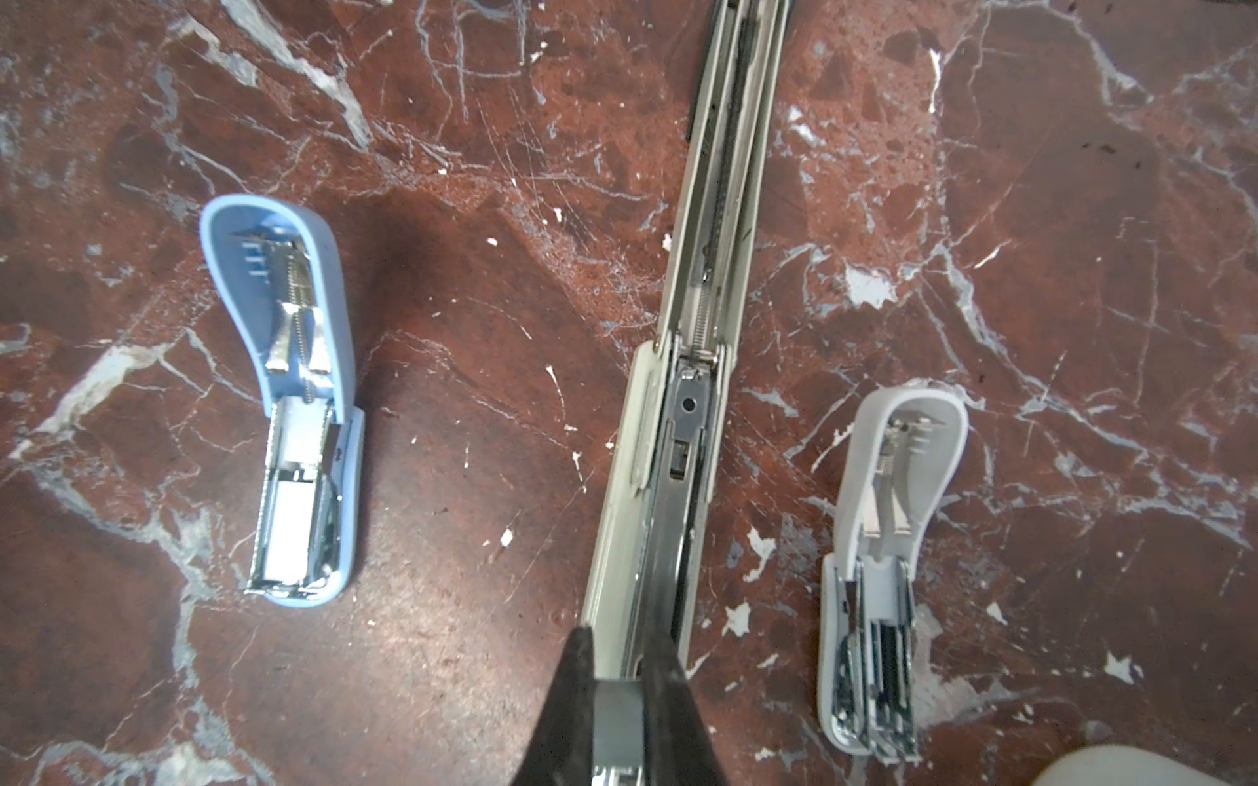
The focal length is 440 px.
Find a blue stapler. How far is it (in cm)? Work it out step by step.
Pixel: (268, 243)
Edges: (266, 197), (317, 604)
Size in the image = √((317 − 266)² + (604 − 197)²) = 410 px
Real size ≈ 11.0 cm
Distance from the camera = focal length × real size / size in the image = 440 × 11.0 / 410 = 11.8 cm
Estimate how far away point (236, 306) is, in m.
0.117
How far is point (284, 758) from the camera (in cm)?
13.7
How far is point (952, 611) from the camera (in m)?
0.158
